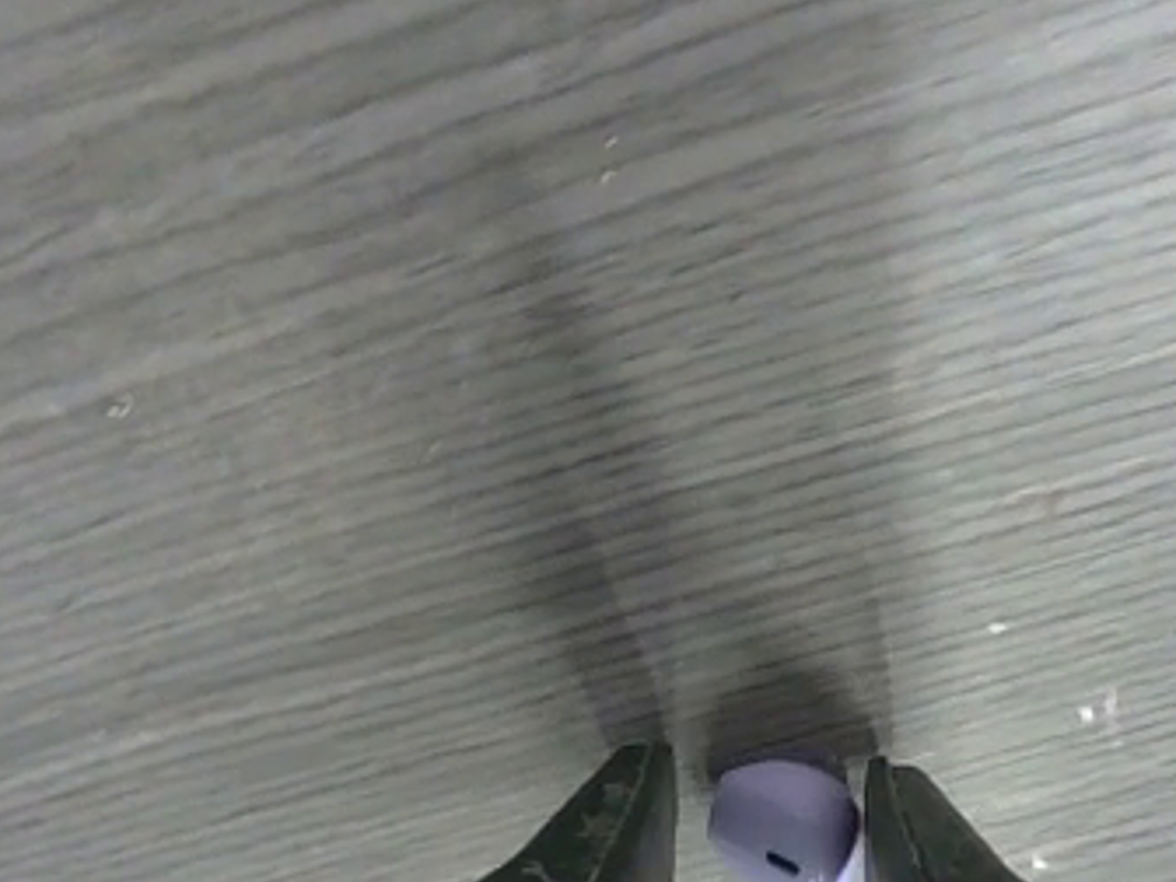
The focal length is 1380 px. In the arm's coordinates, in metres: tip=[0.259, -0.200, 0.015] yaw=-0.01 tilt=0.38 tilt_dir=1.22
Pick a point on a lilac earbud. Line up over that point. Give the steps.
Lilac earbud: at (785, 817)
Spot straight below the gripper: (759, 778)
Offset right in the image ≈ 0.002 m
Offset up in the image ≈ -0.003 m
Image right, in the arm's axes = (cos(yaw), sin(yaw)) = (cos(-0.01), sin(-0.01)) = (1.000, -0.010)
Image up, in the arm's axes = (-sin(yaw), cos(yaw)) = (0.010, 1.000)
Move = offset right × image right + offset up × image up = 0.002 × (1.000, -0.010) + (-0.003) × (0.010, 1.000) = (0.002, -0.003) m
Goal = tip + move = (0.259, -0.200) + (0.002, -0.003) = (0.261, -0.203) m
Distance to move = √(0.002² + (-0.003)²) = 0.004 m
Lined up already (within 0.02 m)? 0.004 < 0.02, so yes
